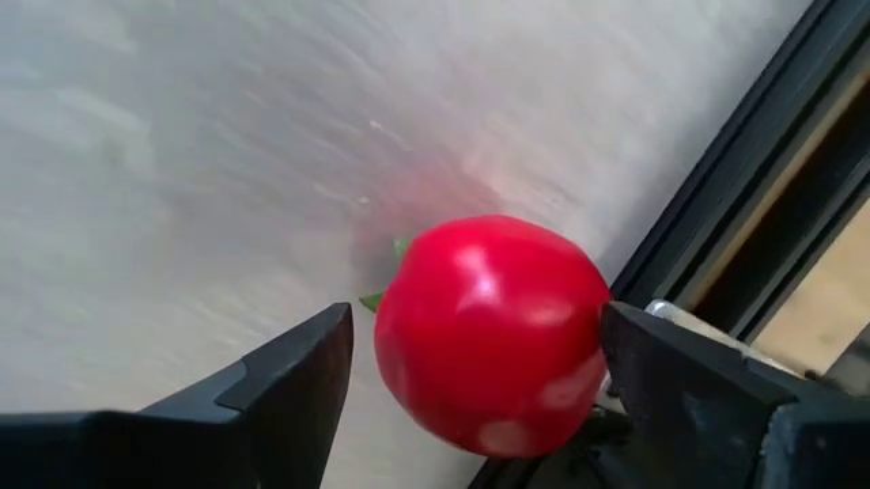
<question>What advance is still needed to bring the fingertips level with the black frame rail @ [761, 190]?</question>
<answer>About 7.9 centimetres</answer>
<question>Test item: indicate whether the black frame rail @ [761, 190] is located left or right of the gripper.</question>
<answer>Right</answer>
